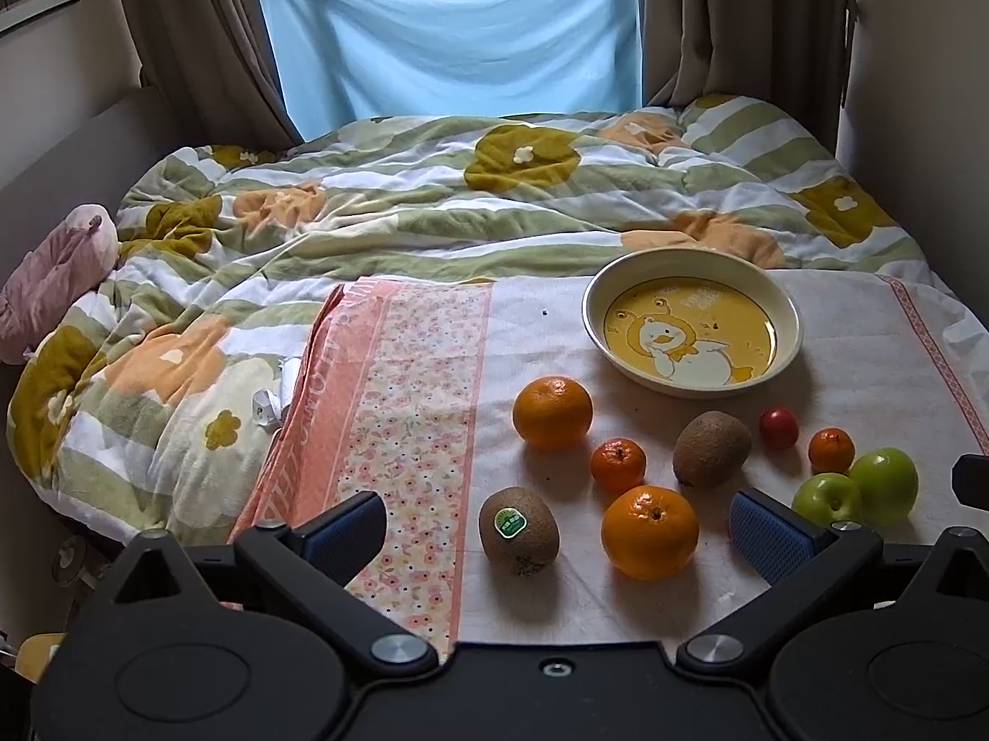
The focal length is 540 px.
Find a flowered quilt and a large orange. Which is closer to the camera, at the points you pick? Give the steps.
Flowered quilt: pixel (133, 427), depth ≈ 65.4 cm
Large orange: pixel (651, 531), depth ≈ 30.7 cm
Comparison: 30.7 < 65.4
Answer: large orange
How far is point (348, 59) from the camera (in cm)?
139.6
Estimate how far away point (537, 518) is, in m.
0.331
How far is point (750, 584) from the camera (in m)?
0.321
